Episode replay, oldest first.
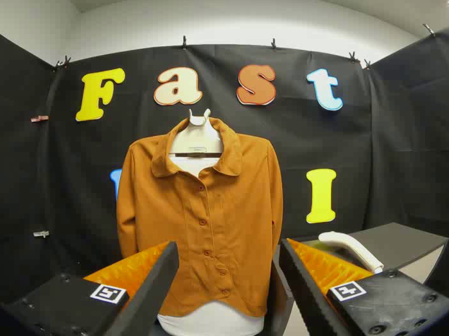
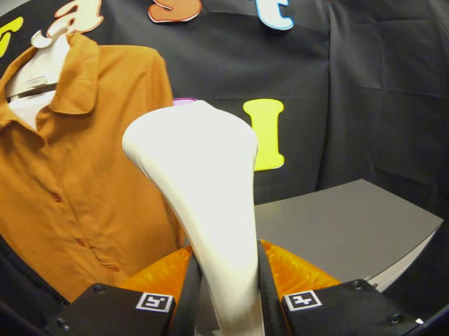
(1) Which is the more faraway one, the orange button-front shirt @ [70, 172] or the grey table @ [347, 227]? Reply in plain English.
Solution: Between the orange button-front shirt @ [70, 172] and the grey table @ [347, 227], the object deeper in the scene is the grey table.
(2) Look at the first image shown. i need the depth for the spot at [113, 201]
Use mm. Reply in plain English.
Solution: The spot at [113, 201] is at a depth of 882 millimetres.
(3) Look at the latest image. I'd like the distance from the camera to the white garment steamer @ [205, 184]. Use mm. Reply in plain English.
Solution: Looking through the camera, the white garment steamer @ [205, 184] is about 113 millimetres away.
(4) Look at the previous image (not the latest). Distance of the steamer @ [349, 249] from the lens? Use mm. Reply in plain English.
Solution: The steamer @ [349, 249] is at a depth of 460 millimetres.
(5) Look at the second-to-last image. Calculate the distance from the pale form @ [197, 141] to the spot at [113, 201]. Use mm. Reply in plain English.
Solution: distance from the pale form @ [197, 141] to the spot at [113, 201] is roughly 620 millimetres
